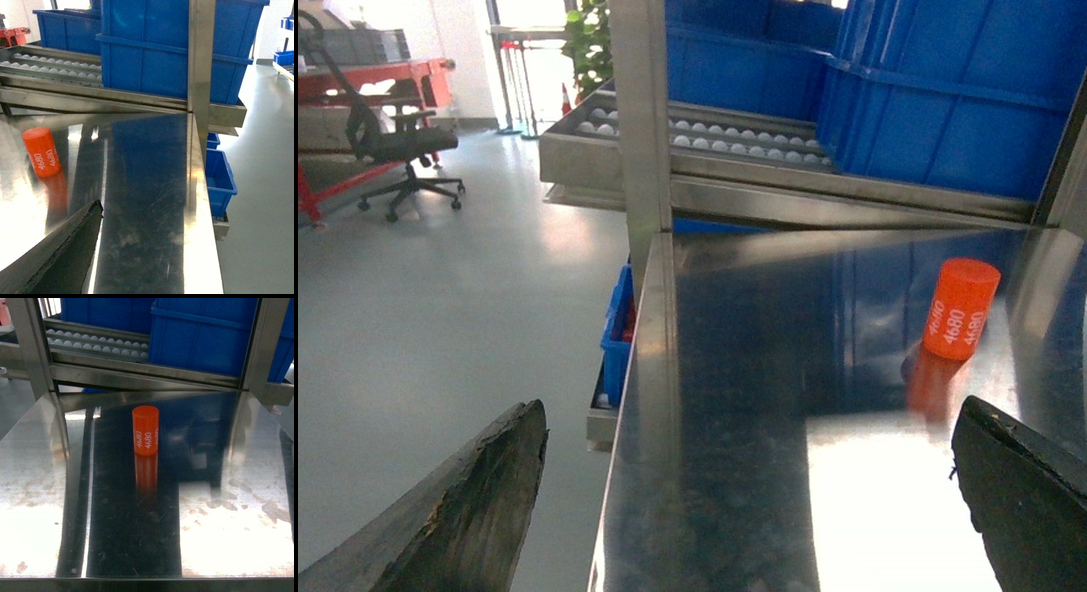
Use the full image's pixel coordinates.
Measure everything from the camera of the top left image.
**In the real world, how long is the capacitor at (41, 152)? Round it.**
close to 0.09 m

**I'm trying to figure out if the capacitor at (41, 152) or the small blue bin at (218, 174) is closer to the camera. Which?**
The capacitor is in front.

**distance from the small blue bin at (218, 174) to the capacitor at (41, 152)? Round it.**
Best guess: 1.02 m.

